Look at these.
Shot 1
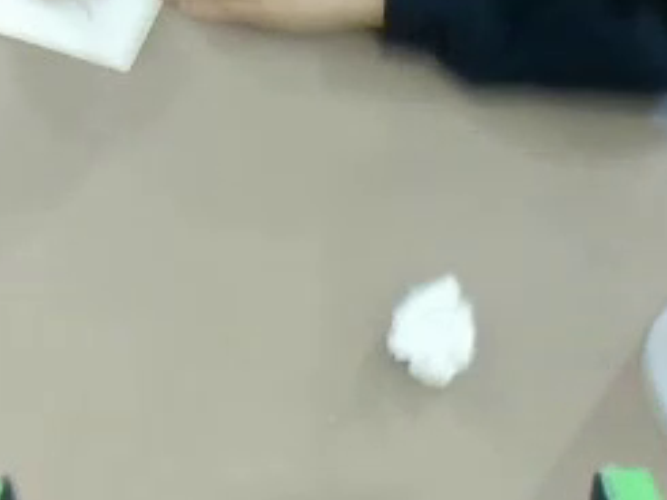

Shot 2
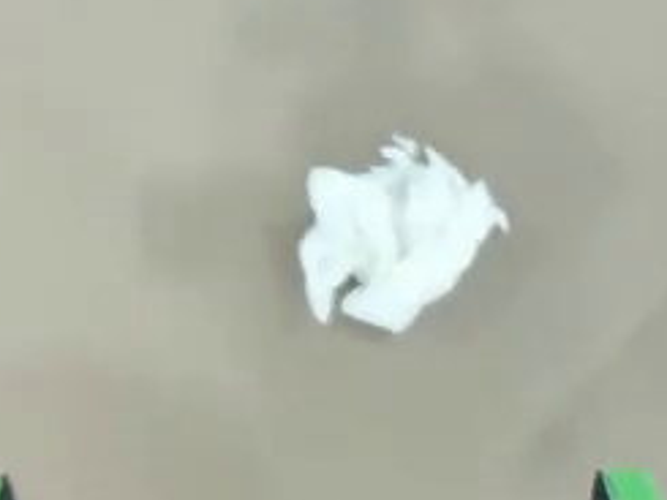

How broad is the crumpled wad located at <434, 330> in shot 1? The crumpled wad located at <434, 330> in shot 1: about 5.5 cm.
